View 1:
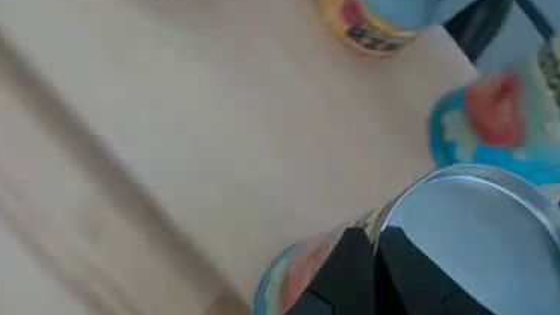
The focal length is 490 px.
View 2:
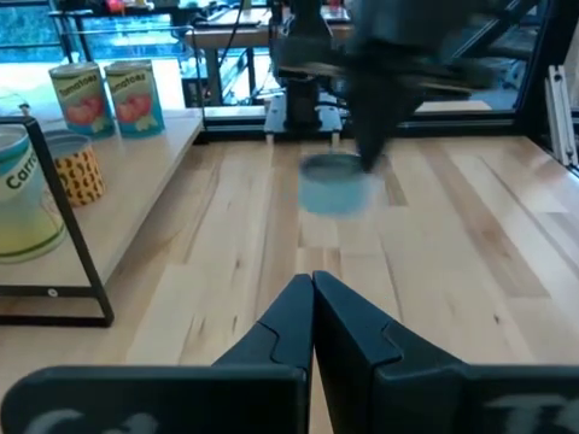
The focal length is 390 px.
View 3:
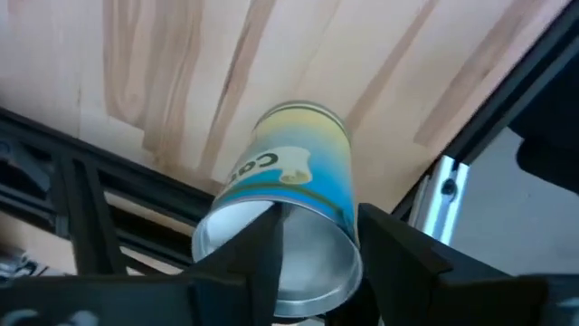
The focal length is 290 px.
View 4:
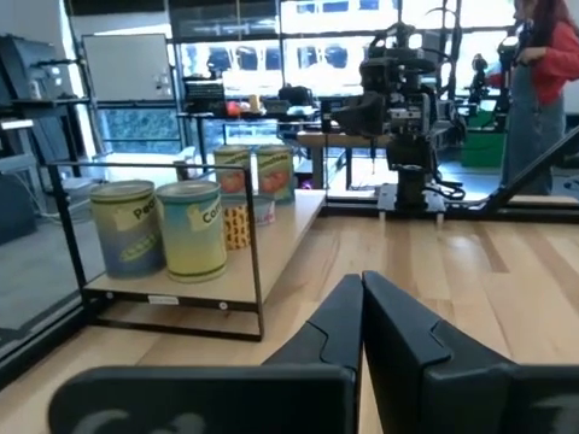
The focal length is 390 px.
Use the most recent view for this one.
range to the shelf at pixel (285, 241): 0.54 m
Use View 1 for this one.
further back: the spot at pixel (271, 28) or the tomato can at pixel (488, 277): the spot at pixel (271, 28)
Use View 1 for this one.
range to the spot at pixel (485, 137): 0.24 m
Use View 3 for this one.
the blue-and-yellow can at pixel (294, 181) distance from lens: 0.12 m
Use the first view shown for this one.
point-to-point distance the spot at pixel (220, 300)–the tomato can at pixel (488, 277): 0.16 m
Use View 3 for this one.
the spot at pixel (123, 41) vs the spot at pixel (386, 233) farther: the spot at pixel (123, 41)
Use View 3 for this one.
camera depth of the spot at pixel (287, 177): 0.12 m
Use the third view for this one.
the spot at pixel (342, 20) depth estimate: 0.16 m
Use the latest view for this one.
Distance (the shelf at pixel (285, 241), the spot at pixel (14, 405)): 0.32 m
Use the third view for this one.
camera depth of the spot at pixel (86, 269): 0.16 m
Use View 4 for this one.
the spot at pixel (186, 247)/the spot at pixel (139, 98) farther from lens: the spot at pixel (139, 98)
